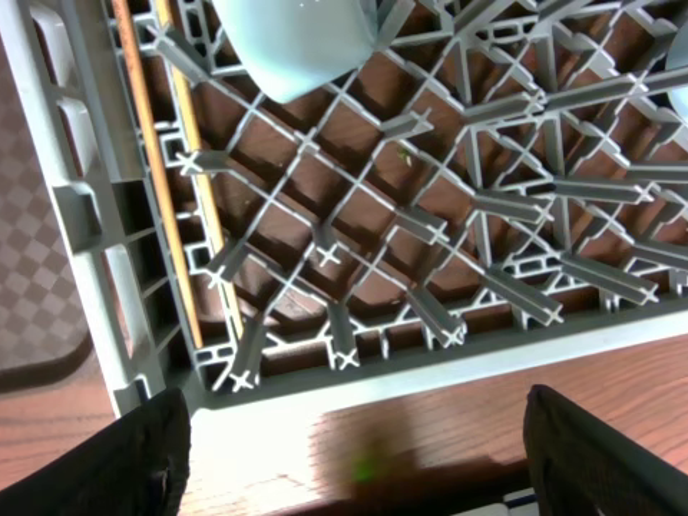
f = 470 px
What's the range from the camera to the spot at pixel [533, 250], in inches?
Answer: ~12.2 in.
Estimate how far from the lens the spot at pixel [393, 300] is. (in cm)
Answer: ~32.1 cm.
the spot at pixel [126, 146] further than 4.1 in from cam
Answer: Yes.
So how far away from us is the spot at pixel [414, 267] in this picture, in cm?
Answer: ~32.0 cm.
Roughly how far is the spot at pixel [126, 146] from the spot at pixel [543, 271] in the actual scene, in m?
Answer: ~0.270 m.
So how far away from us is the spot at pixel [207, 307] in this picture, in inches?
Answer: ~12.1 in.
